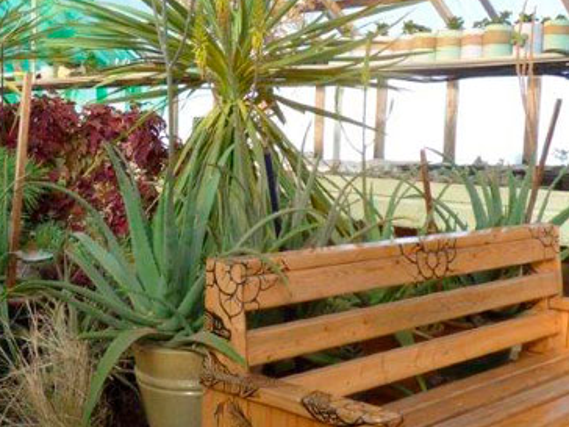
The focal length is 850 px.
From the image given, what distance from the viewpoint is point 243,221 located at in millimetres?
2540

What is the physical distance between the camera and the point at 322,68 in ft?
9.84

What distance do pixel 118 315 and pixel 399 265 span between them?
2.57 feet

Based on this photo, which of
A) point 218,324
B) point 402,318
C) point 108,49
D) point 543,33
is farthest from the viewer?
point 543,33

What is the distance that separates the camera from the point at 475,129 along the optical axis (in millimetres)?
7147

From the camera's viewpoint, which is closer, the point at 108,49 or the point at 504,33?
the point at 108,49

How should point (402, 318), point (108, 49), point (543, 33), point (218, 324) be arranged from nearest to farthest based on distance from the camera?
1. point (218, 324)
2. point (402, 318)
3. point (108, 49)
4. point (543, 33)

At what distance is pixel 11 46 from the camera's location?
381 cm

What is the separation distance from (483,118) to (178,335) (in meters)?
5.36

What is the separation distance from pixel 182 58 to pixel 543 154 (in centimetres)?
145

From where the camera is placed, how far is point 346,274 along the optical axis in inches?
86.6

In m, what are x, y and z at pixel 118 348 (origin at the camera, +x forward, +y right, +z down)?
(1.97, -0.39, 0.31)

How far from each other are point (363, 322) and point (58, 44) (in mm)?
1361

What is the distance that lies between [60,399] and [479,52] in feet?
12.7

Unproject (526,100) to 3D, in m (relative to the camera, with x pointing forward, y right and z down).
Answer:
(3.12, 0.86, -0.40)

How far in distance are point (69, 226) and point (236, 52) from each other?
103 cm

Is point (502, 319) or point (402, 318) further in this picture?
point (502, 319)

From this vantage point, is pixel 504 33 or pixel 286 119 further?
pixel 504 33

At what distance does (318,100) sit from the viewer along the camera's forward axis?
316 inches

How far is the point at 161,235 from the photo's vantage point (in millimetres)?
2269

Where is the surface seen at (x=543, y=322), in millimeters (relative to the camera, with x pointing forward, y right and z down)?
(3039, 906, 385)

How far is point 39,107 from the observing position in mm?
3618

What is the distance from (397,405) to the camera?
236 centimetres
